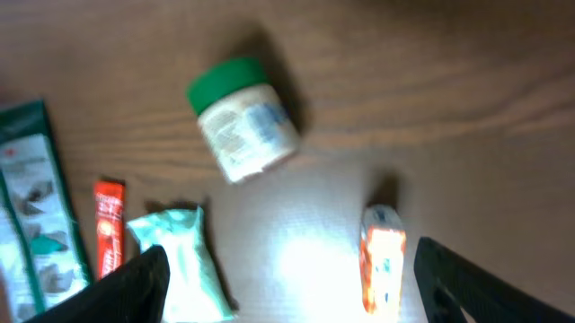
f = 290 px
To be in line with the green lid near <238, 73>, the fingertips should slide 0.035m left.
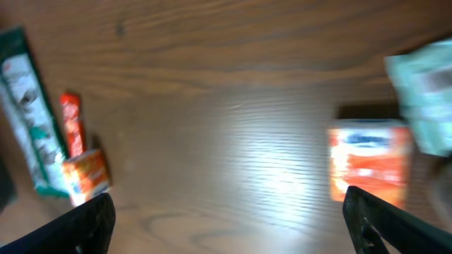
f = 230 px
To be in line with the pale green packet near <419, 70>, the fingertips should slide 0.139m right.
